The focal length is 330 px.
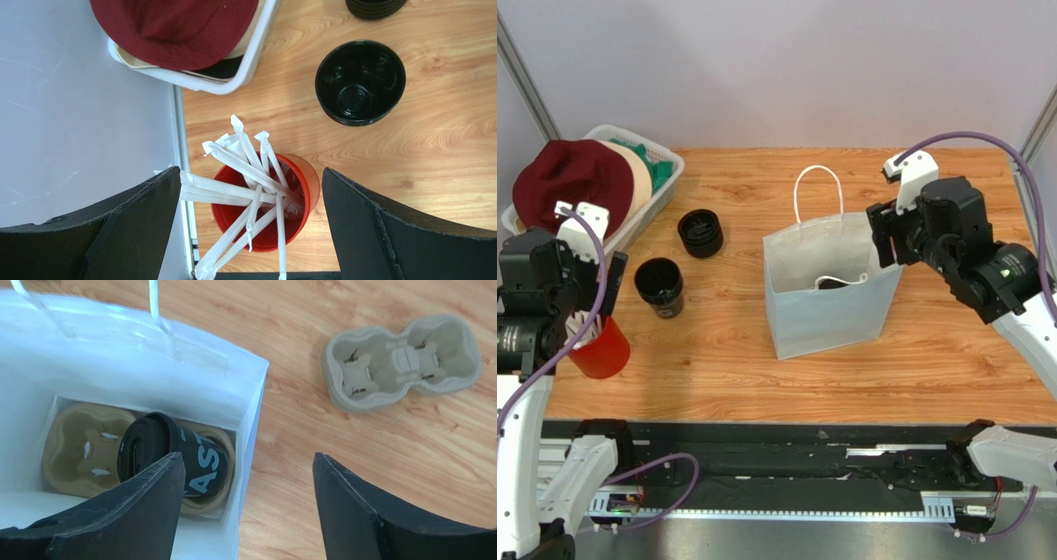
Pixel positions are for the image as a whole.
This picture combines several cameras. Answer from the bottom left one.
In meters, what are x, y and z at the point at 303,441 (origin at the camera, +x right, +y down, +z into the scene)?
(0.076, 0.030, 0.458)

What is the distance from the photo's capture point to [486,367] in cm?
51.4

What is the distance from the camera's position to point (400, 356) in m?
0.426

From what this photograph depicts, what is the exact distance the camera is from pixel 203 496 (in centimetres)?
38.2

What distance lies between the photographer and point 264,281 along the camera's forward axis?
1.621ft

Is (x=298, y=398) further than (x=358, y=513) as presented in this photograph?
Yes

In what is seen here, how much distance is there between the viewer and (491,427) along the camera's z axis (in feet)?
1.629

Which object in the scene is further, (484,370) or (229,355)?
(484,370)

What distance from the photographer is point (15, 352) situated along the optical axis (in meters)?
0.255

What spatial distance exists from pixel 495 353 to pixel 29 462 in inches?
26.27

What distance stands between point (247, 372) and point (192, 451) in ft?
0.470

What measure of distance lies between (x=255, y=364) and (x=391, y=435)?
1.135 feet

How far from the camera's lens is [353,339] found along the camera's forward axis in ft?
1.397

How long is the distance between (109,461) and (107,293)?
23.3 cm

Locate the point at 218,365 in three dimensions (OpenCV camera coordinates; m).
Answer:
(-0.020, -0.036, 0.221)

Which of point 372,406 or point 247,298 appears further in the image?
point 247,298

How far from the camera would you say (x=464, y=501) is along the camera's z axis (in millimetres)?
471
